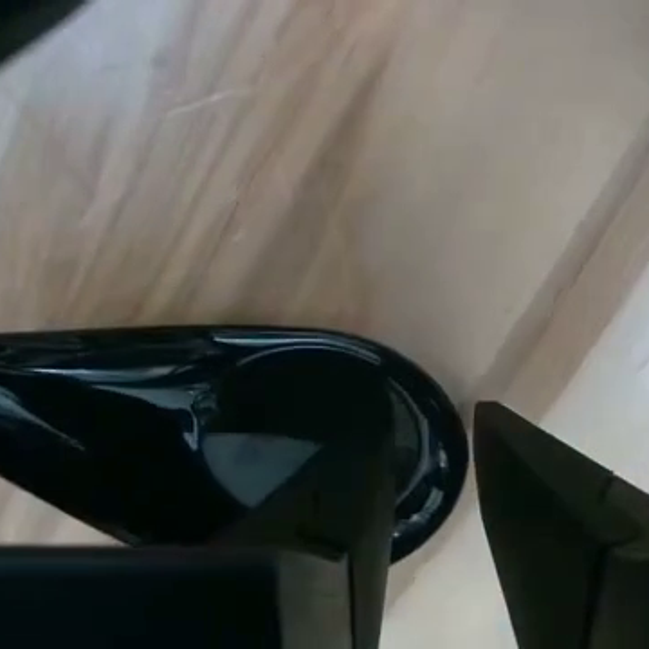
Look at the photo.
**Question:** i need the depth for the glossy black teardrop-shaped mini plate at x=150, y=424
A rough figure will do.
**Answer:** Looks like 9 centimetres.

**Question:** I need to center on the glossy black teardrop-shaped mini plate at x=150, y=424. Shift left or right?
**Answer:** Confirmed: left.

